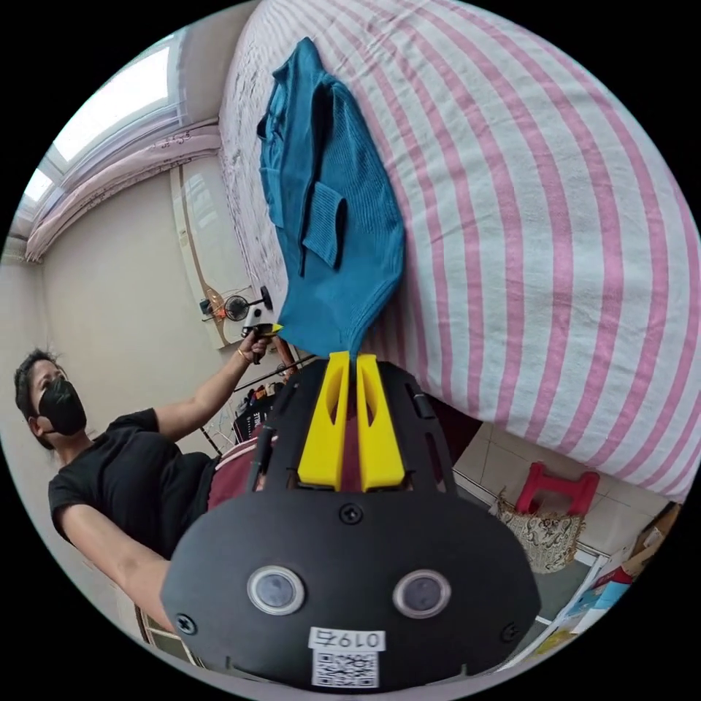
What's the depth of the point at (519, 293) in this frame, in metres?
0.133 metres.
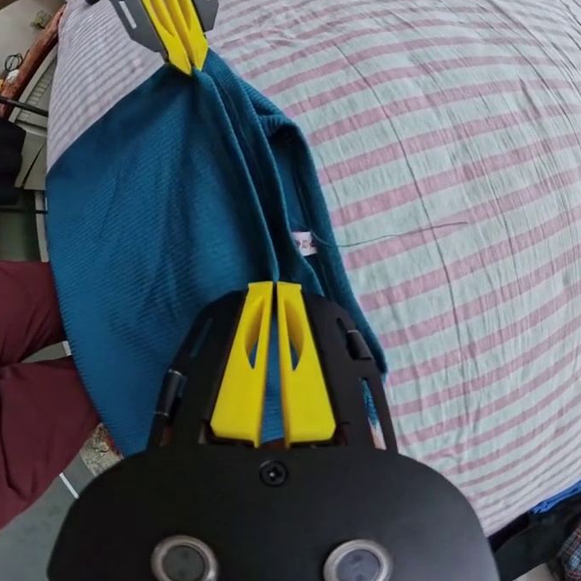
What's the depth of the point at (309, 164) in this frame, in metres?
0.199 metres.
